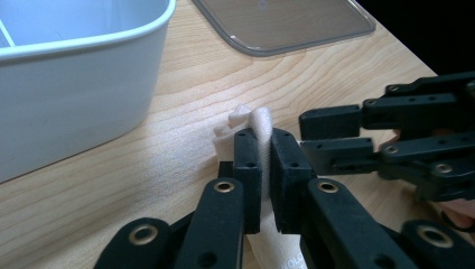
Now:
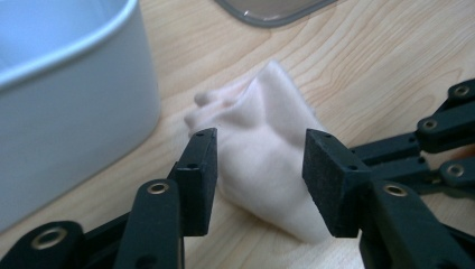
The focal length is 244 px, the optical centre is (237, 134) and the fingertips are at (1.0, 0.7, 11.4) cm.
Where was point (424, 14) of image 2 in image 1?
[367, 75]
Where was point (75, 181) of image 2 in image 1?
[54, 157]
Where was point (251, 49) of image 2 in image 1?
[234, 70]
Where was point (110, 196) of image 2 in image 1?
[86, 179]
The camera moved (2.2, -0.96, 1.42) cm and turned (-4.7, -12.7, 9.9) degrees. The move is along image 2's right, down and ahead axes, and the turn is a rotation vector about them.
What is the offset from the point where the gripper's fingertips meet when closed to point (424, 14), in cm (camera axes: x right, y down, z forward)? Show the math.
Same point in image 1: (367, 75)
Lens distortion: small
With the camera's turn undone = (367, 75) rotated by (4.7, 12.7, -9.9) degrees = (435, 11)
Parallax in x = 435 - 424 = 11 px
Pixels from centre = 435 - 237 = 198 px
Depth = (focal length * move right - pixels from centre * move ahead) / parallax = (244 * 2.2 - 198 * 1.42) / 11 = (536.8 - 281.16) / 11 = 255.64 / 11 = 23.2 cm
Right of the camera ~ 17.9 cm
Down from the camera ~ -11.6 cm
From the fingertips = (right, down, depth) - fingertips = (17.9, -11.6, 23.2) - (1.0, 0.7, 11.4) = (16.9, -12.3, 11.8) cm
Is that point where the fingertips would close? no
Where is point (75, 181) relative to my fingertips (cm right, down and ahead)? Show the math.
Same point in image 1: (54, 157)
Lens distortion: small
With the camera's turn undone = (54, 157) rotated by (4.7, 12.7, -9.9) degrees = (132, 158)
Parallax in x = 132 - 75 = 57 px
Pixels from centre = 132 - 237 = -105 px
Depth = (focal length * move right - pixels from centre * move ahead) / parallax = (244 * 2.2 - (-105) * 1.42) / 57 = (536.8 - (-149.1)) / 57 = 685.9 / 57 = 12.0 cm
Right of the camera = (x - centre x) * depth / focal length = (75 - 237) * 12.0 / 244 = -8.0 cm
Down from the camera = (y - centre y) * depth / focal length = (181 - 134) * 12.0 / 244 = 2.3 cm
From the fingertips = (right, down, depth) - fingertips = (-8.0, 2.3, 12.0) - (1.0, 0.7, 11.4) = (-9.0, 1.6, 0.6) cm
Is that point where the fingertips would close? no
